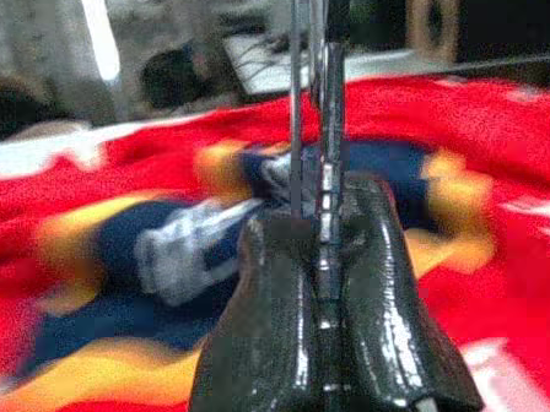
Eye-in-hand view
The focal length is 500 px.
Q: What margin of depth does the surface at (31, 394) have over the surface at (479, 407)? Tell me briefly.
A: About 9.1 cm further away.
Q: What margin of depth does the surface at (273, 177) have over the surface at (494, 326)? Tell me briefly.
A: About 9.3 cm further away.
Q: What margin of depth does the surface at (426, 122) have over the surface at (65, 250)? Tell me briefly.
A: About 14.0 cm further away.
